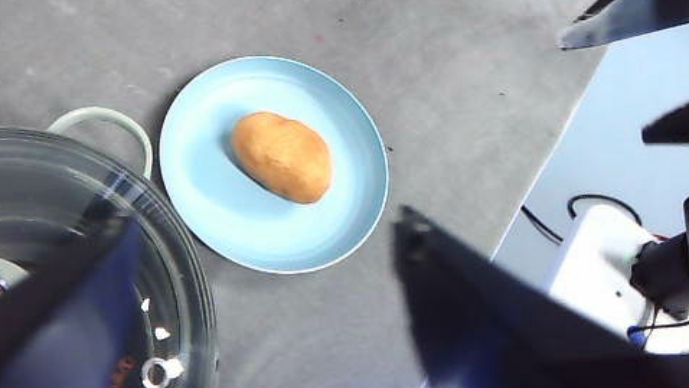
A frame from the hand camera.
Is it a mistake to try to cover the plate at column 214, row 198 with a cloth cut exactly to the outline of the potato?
yes
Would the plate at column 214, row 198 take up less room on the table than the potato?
no
